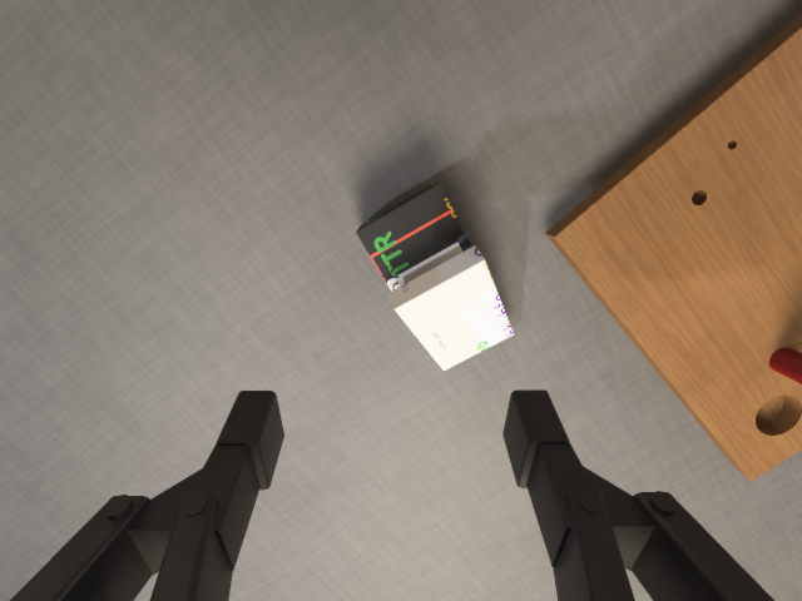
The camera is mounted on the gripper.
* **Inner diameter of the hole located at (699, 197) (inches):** 0.3 inches
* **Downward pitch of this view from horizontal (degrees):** 74 degrees
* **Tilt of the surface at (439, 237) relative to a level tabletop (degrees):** 0 degrees
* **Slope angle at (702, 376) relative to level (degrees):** 0 degrees
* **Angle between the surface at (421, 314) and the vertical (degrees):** 55 degrees
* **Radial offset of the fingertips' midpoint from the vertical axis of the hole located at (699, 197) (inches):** 6.7 inches
